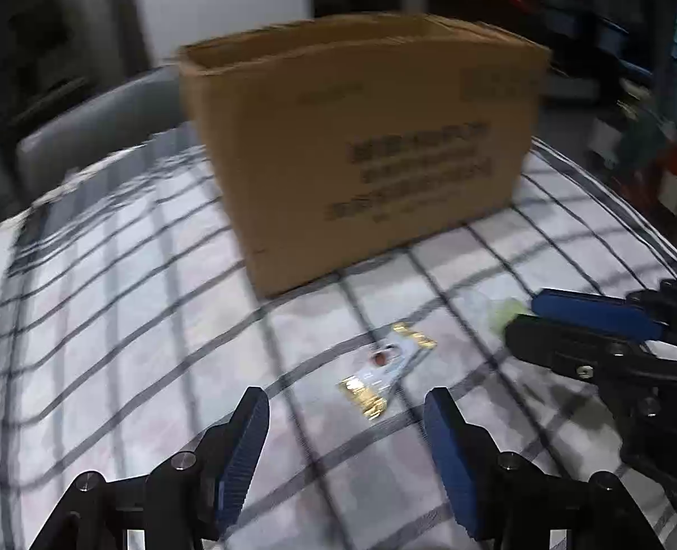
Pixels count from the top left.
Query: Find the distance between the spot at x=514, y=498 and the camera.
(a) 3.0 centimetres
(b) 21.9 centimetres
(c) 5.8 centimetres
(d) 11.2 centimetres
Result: c
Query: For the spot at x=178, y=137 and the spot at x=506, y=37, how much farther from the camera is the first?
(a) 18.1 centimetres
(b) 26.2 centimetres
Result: b
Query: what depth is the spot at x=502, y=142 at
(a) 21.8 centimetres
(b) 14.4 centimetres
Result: a
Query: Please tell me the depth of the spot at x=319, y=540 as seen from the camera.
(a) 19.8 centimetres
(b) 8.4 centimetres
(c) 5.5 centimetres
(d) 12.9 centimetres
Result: d
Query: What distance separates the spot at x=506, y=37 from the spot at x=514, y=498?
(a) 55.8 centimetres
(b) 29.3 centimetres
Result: b
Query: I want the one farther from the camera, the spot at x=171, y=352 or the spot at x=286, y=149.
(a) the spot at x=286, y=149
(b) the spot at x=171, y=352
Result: b
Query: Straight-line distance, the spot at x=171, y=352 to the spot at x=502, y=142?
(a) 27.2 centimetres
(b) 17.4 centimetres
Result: a
